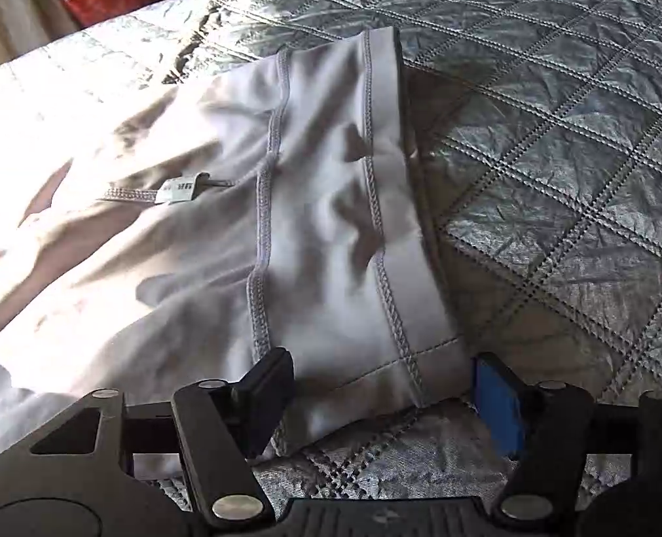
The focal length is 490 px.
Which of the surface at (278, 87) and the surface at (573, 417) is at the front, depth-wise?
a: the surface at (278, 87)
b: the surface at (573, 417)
b

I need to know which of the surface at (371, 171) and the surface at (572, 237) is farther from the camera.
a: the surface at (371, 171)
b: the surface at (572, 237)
a

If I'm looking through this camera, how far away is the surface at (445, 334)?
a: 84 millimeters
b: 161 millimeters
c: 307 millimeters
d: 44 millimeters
b

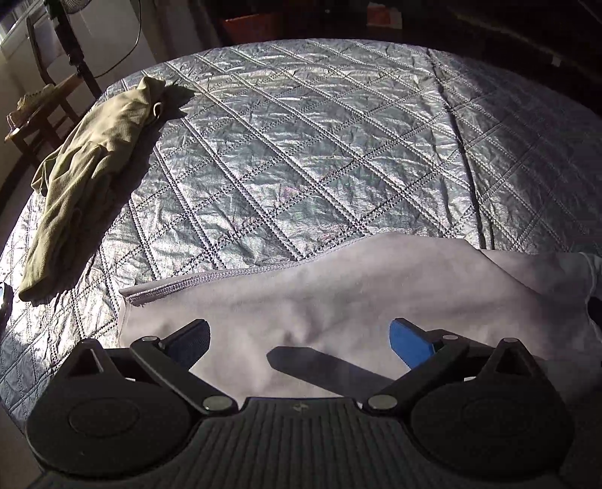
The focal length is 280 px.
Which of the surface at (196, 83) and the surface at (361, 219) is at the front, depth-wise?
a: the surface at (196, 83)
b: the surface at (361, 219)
b

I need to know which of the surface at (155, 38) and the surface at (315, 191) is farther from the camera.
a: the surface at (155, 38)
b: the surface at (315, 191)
a

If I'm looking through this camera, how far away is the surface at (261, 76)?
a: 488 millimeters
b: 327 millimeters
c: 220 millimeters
b

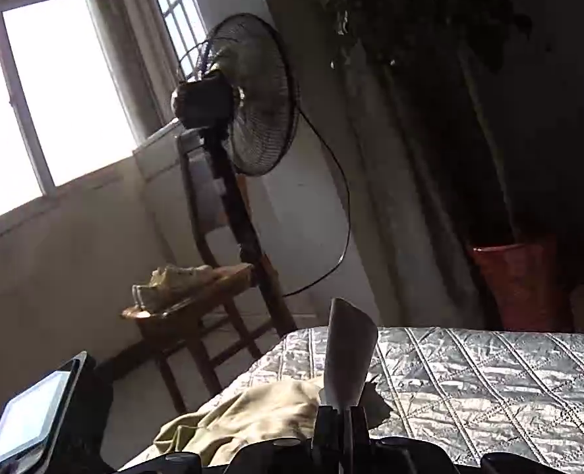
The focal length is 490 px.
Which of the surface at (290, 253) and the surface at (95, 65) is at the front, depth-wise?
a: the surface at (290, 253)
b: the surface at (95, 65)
a

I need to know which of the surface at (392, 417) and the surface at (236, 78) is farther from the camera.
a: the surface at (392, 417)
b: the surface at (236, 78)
b

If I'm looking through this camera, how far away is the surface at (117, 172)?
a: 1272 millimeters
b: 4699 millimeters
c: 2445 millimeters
c

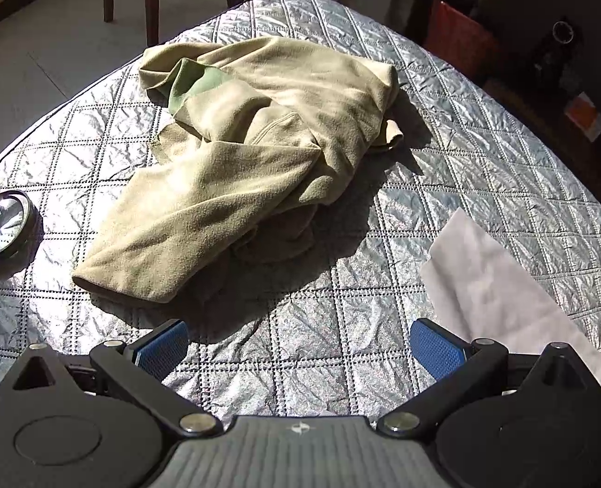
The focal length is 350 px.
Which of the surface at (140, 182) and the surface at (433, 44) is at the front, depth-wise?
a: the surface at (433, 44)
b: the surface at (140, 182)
b

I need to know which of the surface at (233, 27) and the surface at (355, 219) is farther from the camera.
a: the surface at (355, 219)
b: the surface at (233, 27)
b

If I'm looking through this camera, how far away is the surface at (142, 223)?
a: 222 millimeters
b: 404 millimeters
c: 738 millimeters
a

